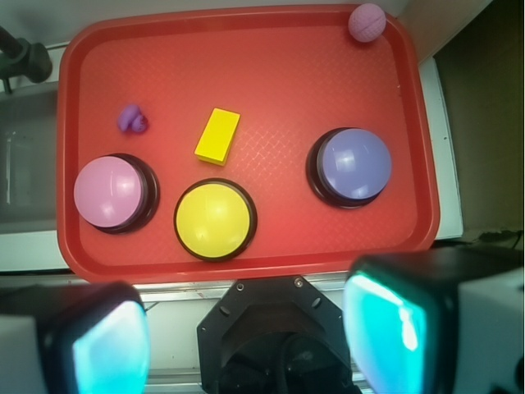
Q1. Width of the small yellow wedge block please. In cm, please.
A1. 3.3 cm

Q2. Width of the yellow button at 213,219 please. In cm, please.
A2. 8.0 cm

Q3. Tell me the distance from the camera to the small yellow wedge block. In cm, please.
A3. 28.8 cm

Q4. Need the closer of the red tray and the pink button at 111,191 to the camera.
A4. The pink button

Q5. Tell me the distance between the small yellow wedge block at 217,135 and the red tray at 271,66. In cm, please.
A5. 11.2 cm

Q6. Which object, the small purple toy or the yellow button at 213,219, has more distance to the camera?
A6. The small purple toy

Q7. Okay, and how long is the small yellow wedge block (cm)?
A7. 6.1 cm

